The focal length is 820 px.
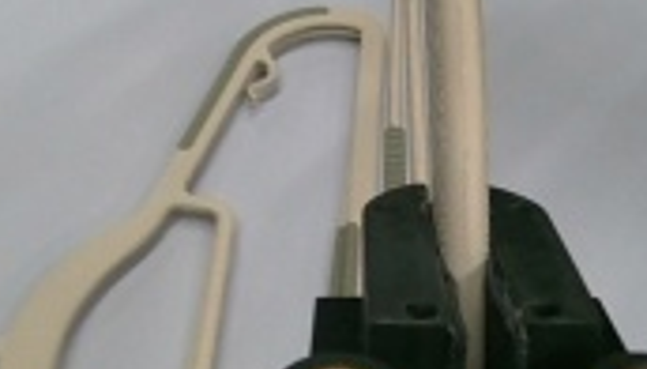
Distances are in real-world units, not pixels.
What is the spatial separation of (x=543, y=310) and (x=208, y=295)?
0.244 metres

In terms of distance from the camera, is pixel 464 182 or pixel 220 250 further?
pixel 220 250

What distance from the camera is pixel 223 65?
1.306 feet

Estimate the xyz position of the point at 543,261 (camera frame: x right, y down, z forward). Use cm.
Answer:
(2.4, 0.9, 8.9)

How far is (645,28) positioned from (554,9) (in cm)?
5.4

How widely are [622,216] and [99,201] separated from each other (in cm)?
23.1

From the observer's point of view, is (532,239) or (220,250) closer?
(532,239)

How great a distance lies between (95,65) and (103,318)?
5.29 inches

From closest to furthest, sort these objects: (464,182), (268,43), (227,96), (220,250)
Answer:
(464,182), (220,250), (227,96), (268,43)

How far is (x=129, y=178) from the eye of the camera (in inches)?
13.68

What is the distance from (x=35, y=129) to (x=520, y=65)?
0.242 m

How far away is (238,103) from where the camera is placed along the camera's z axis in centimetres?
38.4

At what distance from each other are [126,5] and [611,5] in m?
0.274

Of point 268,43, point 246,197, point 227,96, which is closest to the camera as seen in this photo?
point 246,197

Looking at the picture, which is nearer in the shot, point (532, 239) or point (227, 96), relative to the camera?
point (532, 239)

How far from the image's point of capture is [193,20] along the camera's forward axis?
1.364 feet

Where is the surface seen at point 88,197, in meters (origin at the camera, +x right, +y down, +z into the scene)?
(-0.096, 0.005, 0.338)

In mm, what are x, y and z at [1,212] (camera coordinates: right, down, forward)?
(-127, 11, 328)

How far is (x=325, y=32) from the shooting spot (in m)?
0.419

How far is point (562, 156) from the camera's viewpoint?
38.9cm

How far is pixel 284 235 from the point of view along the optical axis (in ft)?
1.113

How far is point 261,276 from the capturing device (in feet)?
1.065

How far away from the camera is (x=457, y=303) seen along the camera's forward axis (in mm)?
90
